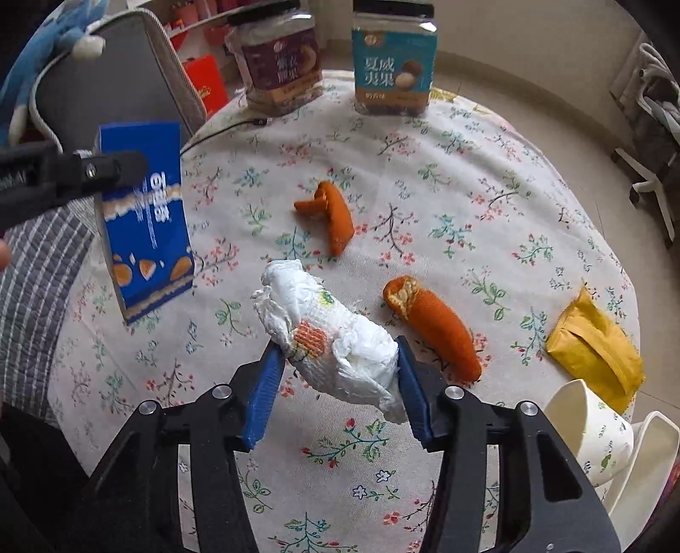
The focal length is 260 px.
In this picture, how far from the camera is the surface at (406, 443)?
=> About 0.134 meters.
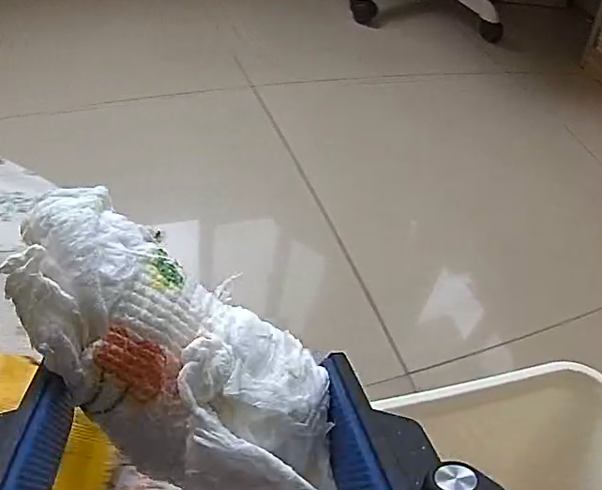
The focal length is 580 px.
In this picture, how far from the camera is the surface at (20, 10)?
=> About 1.133 meters.
